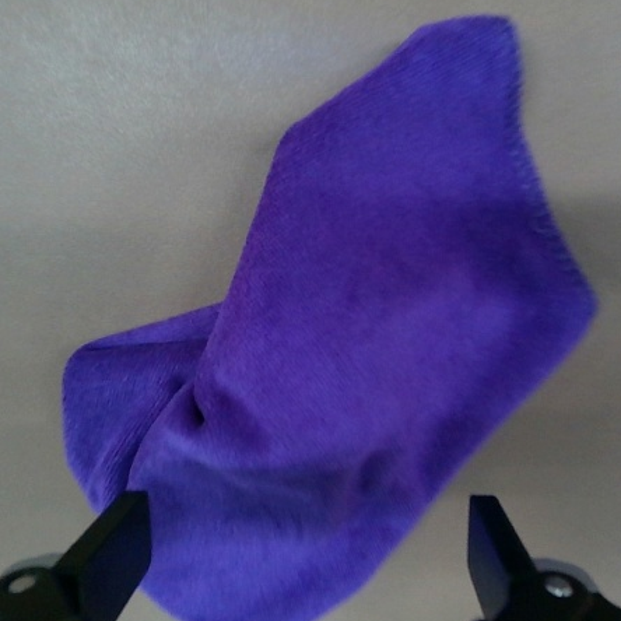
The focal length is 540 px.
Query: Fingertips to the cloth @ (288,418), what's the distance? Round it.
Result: Around 1 inch, I'd say.
